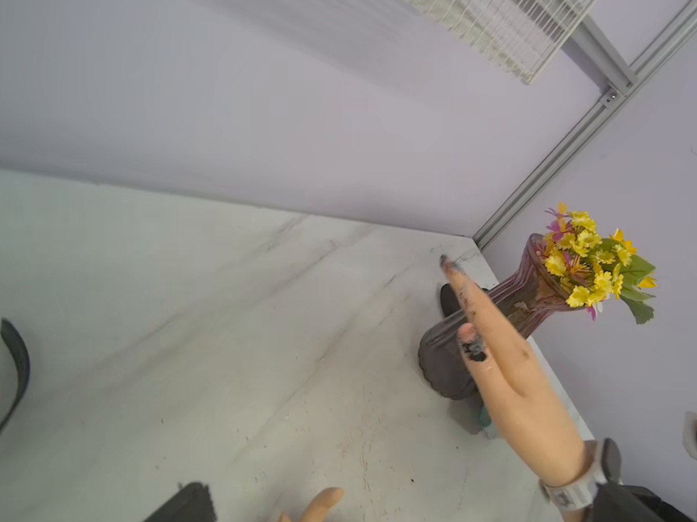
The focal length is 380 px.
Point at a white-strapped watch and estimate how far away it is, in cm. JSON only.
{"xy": [576, 495], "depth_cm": 26.3}
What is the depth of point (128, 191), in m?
0.42
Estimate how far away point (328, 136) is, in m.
0.52
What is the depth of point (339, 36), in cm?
42.9
